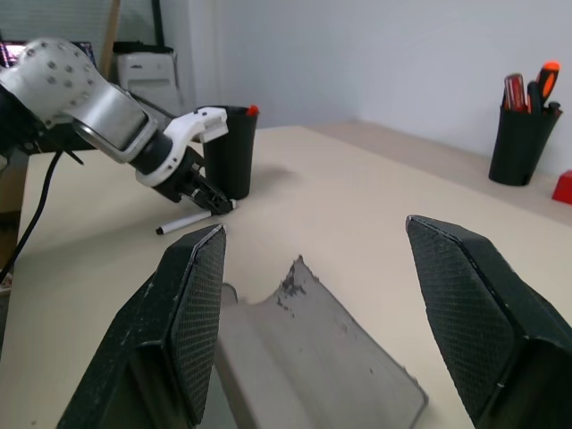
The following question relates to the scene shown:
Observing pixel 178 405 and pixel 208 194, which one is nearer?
pixel 178 405

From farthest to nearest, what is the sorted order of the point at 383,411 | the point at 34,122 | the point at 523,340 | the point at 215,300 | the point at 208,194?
the point at 208,194, the point at 34,122, the point at 383,411, the point at 215,300, the point at 523,340

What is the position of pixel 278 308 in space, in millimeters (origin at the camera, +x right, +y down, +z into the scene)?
(-4, 79, 292)

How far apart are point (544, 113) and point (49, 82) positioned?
624 millimetres

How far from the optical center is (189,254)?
0.251 ft

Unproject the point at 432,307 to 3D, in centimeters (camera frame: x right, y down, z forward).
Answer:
(3.7, 2.4, 8.8)

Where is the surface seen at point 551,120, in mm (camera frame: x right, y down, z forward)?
(399, -138, 523)

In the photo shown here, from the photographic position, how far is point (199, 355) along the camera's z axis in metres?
0.073

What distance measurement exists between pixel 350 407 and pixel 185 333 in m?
0.187

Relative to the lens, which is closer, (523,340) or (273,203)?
(523,340)

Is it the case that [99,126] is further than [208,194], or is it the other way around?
[208,194]

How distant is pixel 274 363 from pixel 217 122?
0.277m

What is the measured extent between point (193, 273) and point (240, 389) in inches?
6.97

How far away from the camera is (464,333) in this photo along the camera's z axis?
2.83 inches

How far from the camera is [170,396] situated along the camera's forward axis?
63 mm

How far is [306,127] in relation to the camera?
0.889 metres

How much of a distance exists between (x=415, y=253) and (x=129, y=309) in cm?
7.4

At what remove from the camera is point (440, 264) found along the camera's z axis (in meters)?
0.082

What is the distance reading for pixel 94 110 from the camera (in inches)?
12.44

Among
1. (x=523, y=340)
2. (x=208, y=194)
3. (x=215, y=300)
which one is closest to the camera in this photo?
(x=523, y=340)

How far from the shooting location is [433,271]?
8.7cm

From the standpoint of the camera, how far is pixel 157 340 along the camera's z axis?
5.8 centimetres

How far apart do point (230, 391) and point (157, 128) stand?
266 millimetres
